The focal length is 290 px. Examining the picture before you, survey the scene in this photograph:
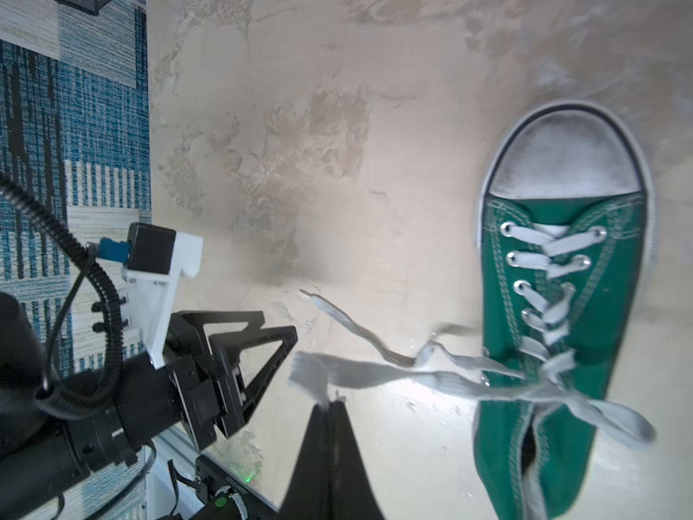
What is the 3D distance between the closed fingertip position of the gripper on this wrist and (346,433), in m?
0.018

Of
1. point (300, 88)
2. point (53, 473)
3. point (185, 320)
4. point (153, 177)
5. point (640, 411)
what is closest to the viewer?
point (53, 473)

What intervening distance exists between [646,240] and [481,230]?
8.3 cm

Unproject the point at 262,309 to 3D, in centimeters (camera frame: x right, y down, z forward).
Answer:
(-11.0, 6.0, 37.5)

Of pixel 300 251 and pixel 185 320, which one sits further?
pixel 300 251

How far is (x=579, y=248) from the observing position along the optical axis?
178 millimetres

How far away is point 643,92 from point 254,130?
0.344 metres

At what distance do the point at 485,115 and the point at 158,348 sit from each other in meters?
0.286

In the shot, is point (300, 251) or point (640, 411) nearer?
point (640, 411)

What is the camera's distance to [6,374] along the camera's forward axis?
126mm

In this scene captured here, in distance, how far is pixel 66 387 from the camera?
6.18 inches

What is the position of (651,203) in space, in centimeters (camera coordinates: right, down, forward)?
(16.9, -2.9, 17.3)

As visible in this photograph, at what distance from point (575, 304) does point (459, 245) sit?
0.276ft

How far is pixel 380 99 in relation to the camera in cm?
27.1

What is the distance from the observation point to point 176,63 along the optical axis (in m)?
0.430

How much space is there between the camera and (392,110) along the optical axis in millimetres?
266

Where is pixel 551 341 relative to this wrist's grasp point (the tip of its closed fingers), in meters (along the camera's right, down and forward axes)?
(0.124, -0.006, 0.081)

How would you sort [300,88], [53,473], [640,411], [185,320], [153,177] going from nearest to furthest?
1. [53,473]
2. [640,411]
3. [185,320]
4. [300,88]
5. [153,177]

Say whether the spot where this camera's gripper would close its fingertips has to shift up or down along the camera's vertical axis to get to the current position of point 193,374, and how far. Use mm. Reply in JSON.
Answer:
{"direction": "down", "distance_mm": 21}

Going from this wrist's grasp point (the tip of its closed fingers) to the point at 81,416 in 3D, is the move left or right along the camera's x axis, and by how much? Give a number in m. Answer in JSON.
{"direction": "left", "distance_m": 0.148}

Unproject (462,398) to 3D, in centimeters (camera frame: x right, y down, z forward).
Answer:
(9.7, 11.0, 25.7)

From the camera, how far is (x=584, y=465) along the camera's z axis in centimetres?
19.6

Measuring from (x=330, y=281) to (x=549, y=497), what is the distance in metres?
0.224

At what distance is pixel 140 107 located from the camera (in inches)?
20.83

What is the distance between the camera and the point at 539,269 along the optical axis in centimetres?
18.5

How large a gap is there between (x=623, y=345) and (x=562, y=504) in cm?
10.4
